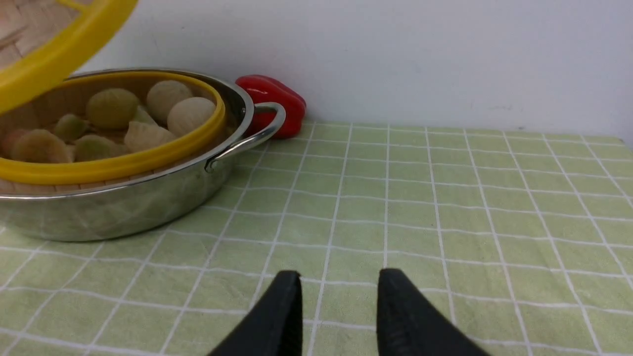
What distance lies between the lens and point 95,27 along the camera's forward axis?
27.4cm

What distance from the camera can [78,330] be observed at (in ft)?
1.007

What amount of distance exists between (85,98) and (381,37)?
0.337 m

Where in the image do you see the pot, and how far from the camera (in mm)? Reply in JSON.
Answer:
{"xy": [123, 212], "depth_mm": 362}

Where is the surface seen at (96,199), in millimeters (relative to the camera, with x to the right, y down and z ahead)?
(-171, 10, 336)

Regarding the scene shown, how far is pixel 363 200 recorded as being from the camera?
440mm

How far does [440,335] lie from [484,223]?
13.83 inches

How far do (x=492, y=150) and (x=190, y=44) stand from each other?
0.386 m

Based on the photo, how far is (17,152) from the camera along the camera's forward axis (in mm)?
395

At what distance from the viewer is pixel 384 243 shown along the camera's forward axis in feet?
1.268

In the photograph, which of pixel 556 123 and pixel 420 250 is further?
pixel 556 123

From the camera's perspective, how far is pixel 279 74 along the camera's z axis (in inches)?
22.12

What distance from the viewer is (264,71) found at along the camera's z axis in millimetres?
562

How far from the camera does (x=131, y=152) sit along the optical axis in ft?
1.352

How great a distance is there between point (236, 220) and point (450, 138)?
0.289 metres

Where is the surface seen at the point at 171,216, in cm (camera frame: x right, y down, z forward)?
(-13.8, 2.7, 40.1)

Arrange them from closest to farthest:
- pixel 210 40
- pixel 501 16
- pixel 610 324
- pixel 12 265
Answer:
pixel 610 324 → pixel 12 265 → pixel 501 16 → pixel 210 40

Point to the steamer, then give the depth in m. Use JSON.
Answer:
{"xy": [123, 163], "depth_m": 0.349}

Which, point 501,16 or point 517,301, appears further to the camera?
point 501,16
